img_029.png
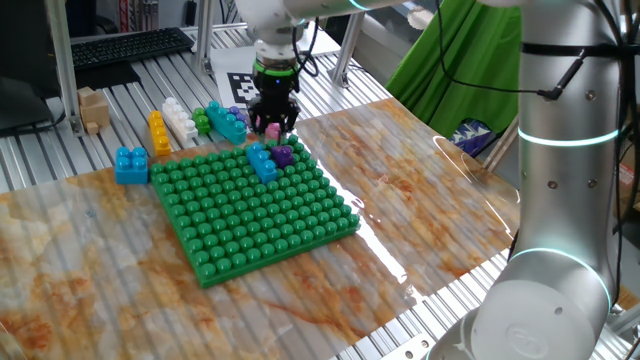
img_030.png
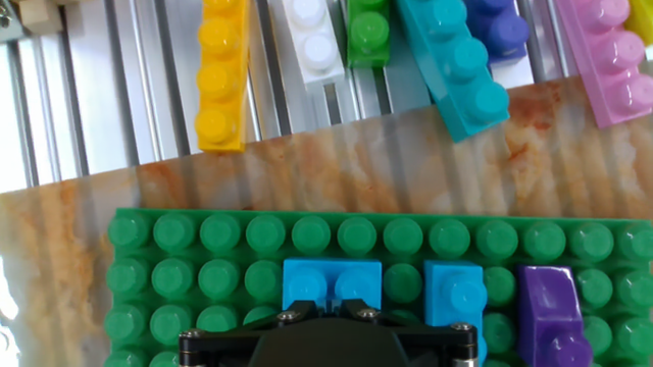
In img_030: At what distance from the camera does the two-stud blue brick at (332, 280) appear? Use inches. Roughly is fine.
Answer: Estimated at 12 inches.
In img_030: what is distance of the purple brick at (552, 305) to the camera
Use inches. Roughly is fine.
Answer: Estimated at 12 inches.
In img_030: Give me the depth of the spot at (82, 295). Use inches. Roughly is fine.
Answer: The spot at (82, 295) sits about 14 inches away.
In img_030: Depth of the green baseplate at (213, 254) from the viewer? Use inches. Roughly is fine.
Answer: About 13 inches from the camera.
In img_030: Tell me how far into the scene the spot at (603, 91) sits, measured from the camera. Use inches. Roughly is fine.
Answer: The camera is 13 inches from the spot at (603, 91).
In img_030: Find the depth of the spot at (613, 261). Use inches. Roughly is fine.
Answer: Somewhere near 13 inches.
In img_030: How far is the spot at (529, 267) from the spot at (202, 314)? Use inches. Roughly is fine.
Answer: Estimated: 9 inches.
